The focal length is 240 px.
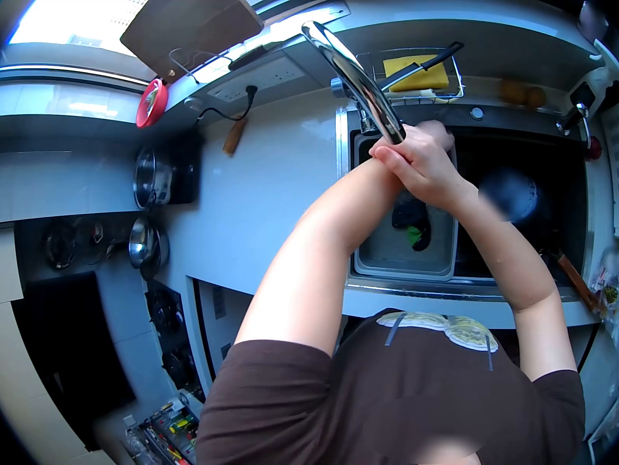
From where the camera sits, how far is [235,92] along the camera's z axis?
1.802ft

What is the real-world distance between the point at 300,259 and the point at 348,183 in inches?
4.14

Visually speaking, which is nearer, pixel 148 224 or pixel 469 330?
pixel 469 330

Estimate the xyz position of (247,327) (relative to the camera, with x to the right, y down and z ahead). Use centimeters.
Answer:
(-5.4, 8.2, 18.8)

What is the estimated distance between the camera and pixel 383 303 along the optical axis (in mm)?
473

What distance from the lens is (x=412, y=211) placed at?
1.870ft

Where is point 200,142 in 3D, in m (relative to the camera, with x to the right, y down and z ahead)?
(-0.412, -0.336, 0.782)

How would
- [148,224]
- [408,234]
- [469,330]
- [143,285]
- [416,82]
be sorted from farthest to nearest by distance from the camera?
1. [143,285]
2. [148,224]
3. [408,234]
4. [416,82]
5. [469,330]

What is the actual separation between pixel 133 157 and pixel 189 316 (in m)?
0.76

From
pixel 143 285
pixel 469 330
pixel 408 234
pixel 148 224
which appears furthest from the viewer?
pixel 143 285

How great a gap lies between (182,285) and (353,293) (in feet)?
2.64

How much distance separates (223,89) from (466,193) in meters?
0.61

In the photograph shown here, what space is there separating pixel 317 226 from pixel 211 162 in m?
0.71

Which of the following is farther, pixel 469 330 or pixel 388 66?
pixel 388 66

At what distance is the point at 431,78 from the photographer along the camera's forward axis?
0.30 metres

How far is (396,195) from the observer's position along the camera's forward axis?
0.938 ft

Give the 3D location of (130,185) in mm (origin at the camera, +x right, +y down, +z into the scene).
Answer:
(-782, -206, 805)

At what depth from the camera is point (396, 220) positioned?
600 millimetres

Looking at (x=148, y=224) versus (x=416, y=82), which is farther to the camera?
(x=148, y=224)

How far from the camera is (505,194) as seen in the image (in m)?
0.51

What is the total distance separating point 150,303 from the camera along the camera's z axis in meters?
1.10

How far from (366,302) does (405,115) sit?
17.65 inches

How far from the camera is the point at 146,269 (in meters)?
0.94
